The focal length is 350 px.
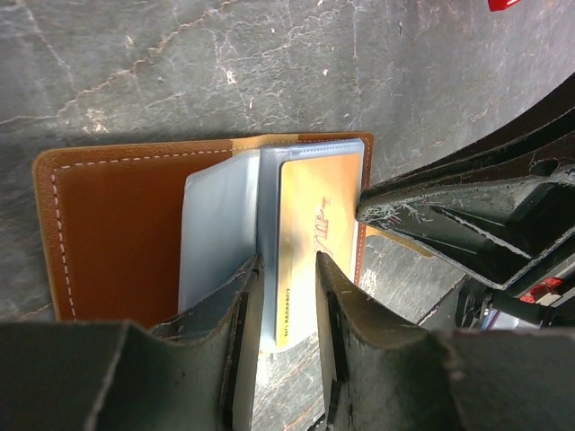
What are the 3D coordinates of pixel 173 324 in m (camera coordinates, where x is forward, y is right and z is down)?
(0.077, -0.026, 0.024)

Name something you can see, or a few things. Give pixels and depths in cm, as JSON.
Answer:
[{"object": "gold VIP card", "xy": [314, 224], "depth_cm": 15.8}, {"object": "card holder", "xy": [118, 233], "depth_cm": 10.9}, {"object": "tabletop", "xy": [179, 73], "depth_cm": 11.2}]

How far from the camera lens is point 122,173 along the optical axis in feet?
0.347

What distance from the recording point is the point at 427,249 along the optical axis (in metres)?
0.179

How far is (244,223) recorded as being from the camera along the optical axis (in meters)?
0.137

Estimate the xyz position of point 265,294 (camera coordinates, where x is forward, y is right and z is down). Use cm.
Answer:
(15.1, -1.2, 3.3)

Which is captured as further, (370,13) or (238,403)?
(370,13)

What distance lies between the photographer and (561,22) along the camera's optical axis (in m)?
0.409

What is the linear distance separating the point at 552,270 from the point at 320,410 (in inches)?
6.59

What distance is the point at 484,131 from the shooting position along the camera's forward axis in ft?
1.055

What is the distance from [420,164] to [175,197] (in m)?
0.184

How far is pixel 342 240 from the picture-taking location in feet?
0.585

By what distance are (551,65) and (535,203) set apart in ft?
1.287

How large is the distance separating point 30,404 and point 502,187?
0.162 metres

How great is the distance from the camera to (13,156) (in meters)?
0.088

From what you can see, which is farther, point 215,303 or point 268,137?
point 268,137

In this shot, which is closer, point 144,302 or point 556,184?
point 144,302

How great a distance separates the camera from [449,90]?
0.251 meters
